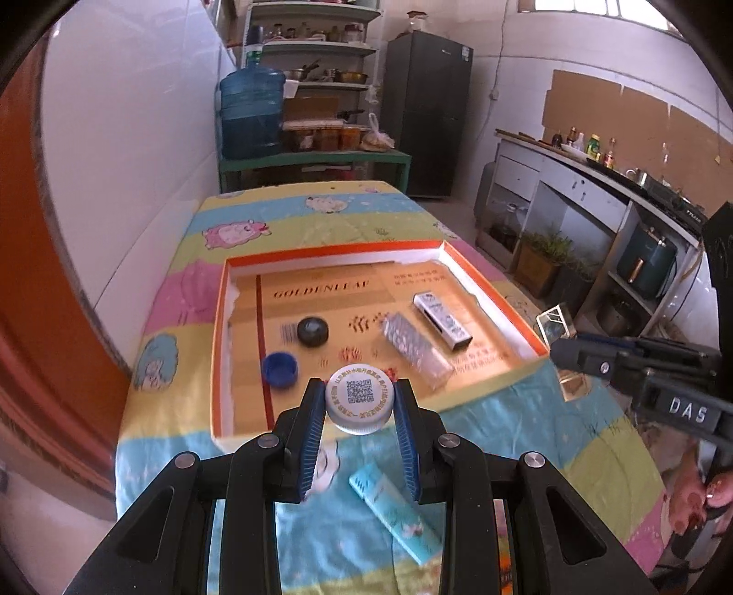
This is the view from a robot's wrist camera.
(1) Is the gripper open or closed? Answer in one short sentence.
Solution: The gripper is closed around an object.
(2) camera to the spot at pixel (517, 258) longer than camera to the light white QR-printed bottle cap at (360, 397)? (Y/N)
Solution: Y
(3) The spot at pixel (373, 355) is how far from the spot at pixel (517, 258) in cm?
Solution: 141.3 cm
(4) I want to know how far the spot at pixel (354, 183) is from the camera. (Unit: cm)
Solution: 69.7 cm
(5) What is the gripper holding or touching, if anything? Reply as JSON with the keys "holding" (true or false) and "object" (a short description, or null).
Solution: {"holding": true, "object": "round white cap printed with a QR code"}
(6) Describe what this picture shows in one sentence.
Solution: A black gripper holds a round white QR-printed cap above a table with a colourful cartoon cloth, where an orange-edged open box holds several small items, with a kitchen area behind.
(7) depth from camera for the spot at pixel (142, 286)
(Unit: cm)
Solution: 27.0 cm
